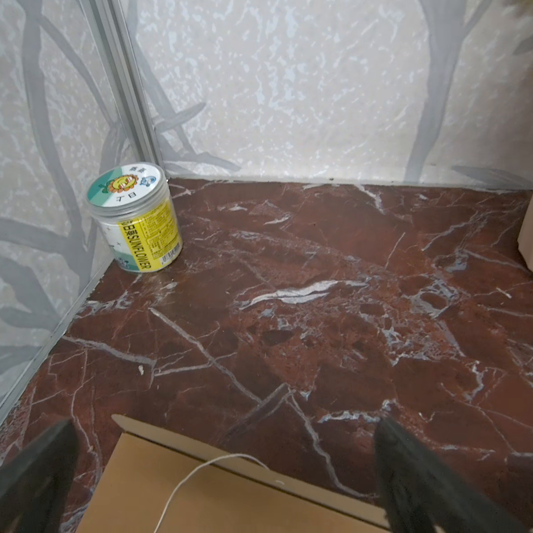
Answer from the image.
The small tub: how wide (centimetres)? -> 7.5
